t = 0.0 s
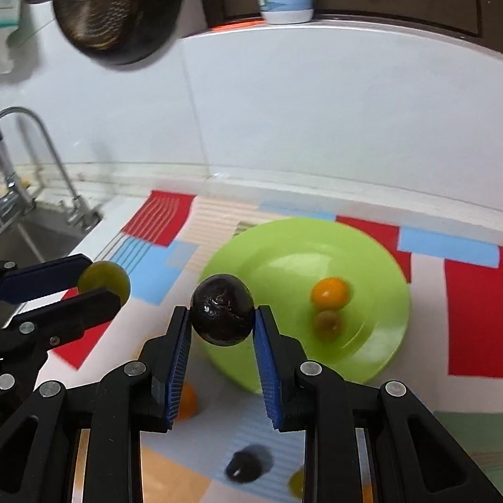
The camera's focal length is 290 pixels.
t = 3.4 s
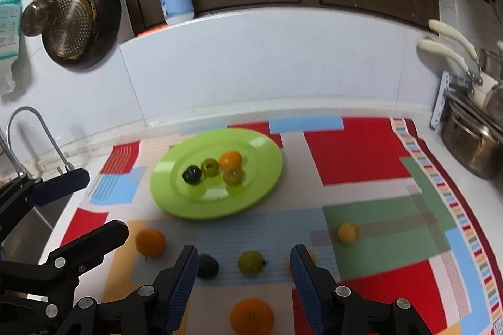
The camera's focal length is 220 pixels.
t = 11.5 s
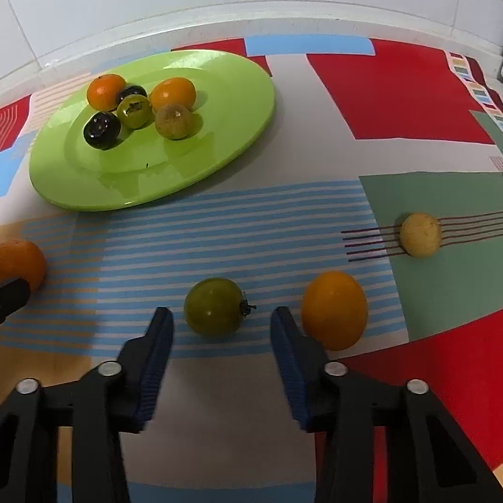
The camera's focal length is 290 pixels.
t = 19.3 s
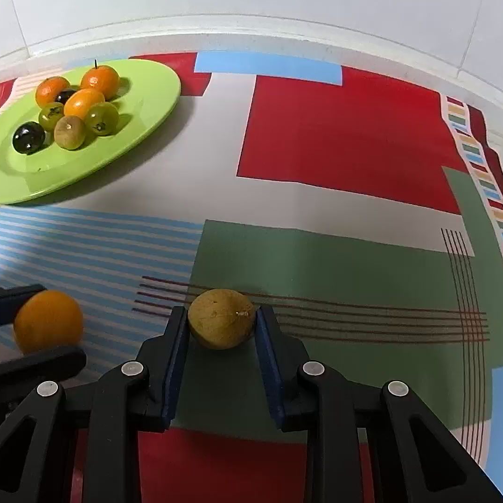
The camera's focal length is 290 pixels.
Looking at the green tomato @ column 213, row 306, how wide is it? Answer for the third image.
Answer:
Around 29 mm, I'd say.
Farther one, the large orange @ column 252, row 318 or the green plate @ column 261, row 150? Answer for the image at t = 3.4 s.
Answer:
The more distant is the green plate.
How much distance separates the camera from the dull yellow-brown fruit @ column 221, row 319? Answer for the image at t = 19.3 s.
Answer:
Roughly 106 mm.
